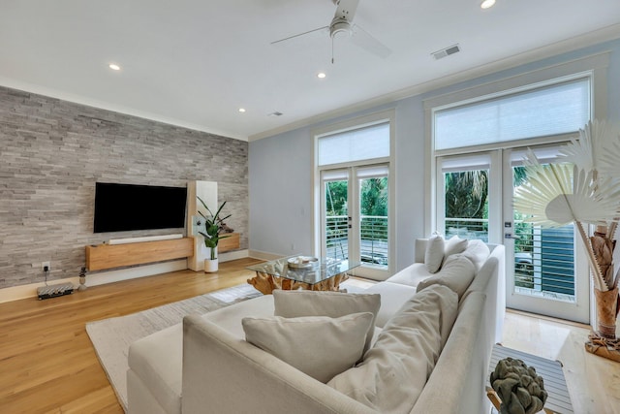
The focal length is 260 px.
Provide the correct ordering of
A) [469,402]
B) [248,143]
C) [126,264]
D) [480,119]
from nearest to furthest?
[469,402] < [480,119] < [126,264] < [248,143]

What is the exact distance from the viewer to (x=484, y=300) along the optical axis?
4.02ft

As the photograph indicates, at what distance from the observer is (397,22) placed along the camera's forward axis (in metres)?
2.35

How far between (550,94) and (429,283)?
2.96 meters

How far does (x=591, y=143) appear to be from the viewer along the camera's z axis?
6.95 ft

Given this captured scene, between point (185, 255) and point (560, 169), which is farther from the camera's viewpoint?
point (185, 255)

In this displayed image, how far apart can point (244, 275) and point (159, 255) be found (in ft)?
4.99

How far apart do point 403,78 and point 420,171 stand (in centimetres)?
127

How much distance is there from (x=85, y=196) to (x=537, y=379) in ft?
17.7

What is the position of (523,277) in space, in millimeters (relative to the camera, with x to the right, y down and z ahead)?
(2522, 835, 3031)

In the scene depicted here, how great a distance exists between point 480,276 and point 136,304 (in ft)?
12.4

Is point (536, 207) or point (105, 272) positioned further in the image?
point (105, 272)

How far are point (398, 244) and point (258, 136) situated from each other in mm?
3975

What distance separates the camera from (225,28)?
240 centimetres

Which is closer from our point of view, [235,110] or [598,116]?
[598,116]

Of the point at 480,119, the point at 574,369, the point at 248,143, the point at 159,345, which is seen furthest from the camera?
the point at 248,143

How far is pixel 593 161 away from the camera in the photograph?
2.10 metres

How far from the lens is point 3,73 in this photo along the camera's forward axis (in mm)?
3217

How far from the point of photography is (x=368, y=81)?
11.5ft

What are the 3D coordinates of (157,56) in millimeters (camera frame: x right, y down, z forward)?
(-1691, -1664, 2846)

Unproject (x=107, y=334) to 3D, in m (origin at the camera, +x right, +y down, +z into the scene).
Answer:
(-2.00, 1.26, 2.53)

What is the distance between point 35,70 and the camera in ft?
10.3

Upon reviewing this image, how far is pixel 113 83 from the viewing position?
3.48 meters
